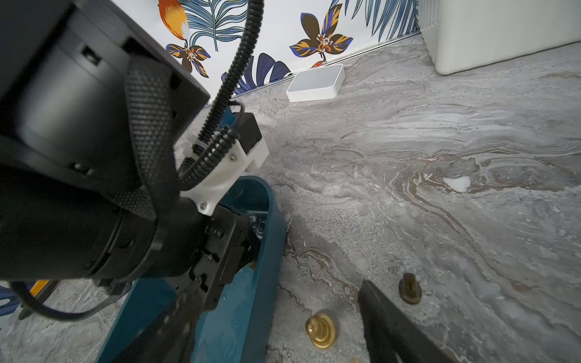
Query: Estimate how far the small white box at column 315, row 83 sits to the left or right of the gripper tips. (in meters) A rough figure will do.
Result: About 0.06 meters to the right.
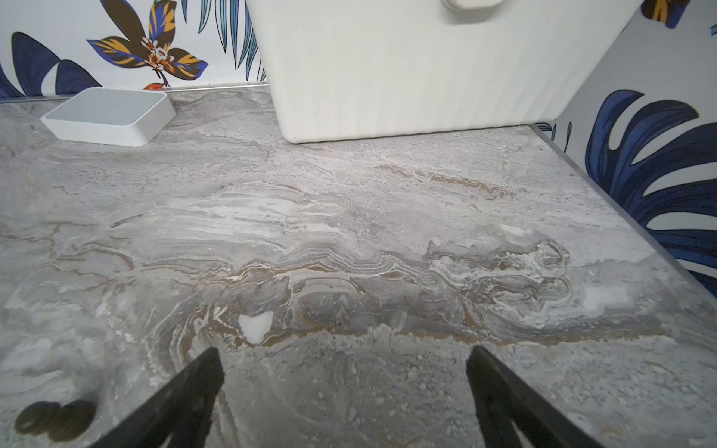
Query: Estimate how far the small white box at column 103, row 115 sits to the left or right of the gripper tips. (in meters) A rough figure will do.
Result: About 0.26 meters to the left.
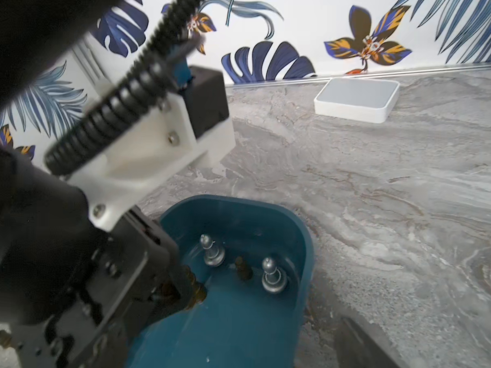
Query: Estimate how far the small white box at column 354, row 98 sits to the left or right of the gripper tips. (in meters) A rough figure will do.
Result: About 0.18 meters to the right.
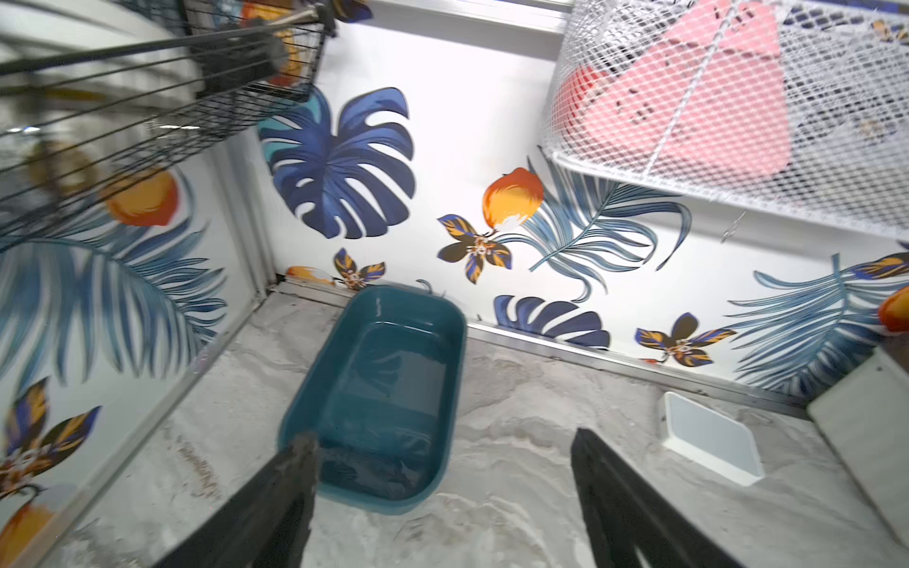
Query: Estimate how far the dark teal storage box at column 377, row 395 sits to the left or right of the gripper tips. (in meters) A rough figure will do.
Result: About 0.09 meters to the left.
